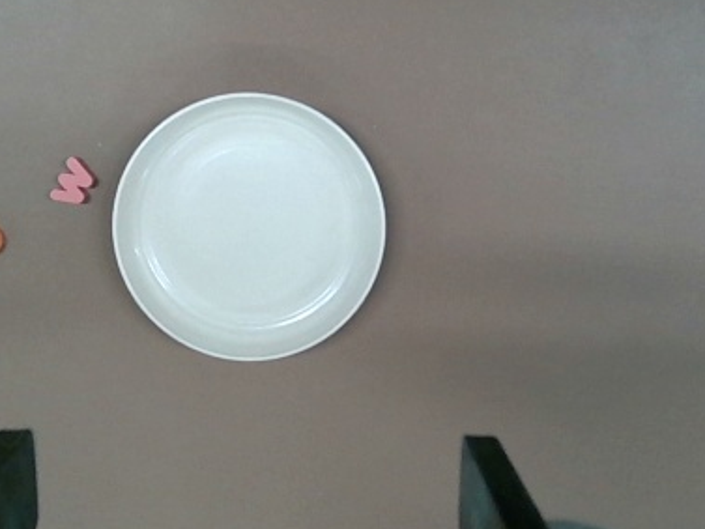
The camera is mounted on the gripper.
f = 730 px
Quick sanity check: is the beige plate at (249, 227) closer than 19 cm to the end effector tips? no
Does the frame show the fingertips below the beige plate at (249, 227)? yes
